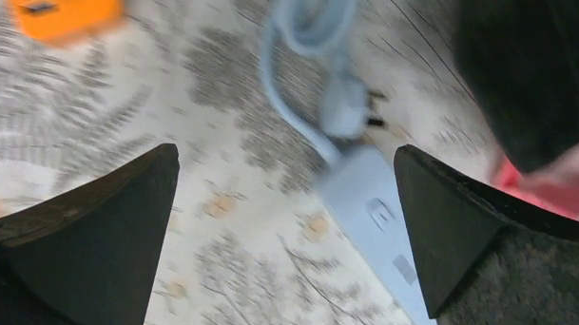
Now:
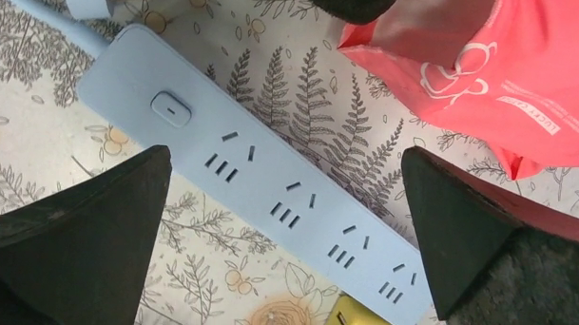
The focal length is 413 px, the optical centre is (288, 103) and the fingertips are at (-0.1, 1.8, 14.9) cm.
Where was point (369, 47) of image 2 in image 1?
[521, 188]
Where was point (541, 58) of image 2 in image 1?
out of view
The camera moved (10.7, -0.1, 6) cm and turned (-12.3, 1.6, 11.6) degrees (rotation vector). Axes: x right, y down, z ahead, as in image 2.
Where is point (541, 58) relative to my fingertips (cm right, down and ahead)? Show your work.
Same point in image 1: out of view, so can't triangulate
Depth: about 19.6 cm
Right of the camera: about 12.2 cm
Down from the camera: about -2.2 cm
Offset = (right, down, depth) - fingertips = (12.2, -2.2, 19.6) - (-0.1, 1.8, 14.9) = (12.3, -4.0, 4.7) cm
Between the fingers? no
